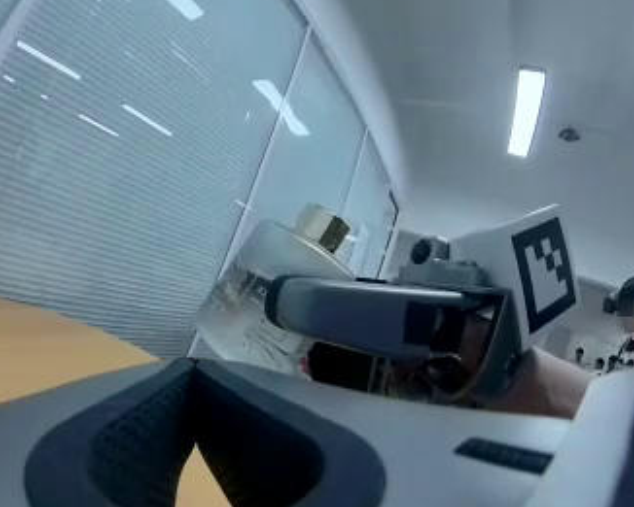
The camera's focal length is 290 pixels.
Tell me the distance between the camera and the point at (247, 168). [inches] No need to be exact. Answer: 48 inches
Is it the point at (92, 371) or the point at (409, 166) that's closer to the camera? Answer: the point at (92, 371)
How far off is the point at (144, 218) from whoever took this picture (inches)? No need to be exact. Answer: 33 inches
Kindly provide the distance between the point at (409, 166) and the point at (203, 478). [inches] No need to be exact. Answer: 152 inches
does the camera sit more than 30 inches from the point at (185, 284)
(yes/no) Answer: yes
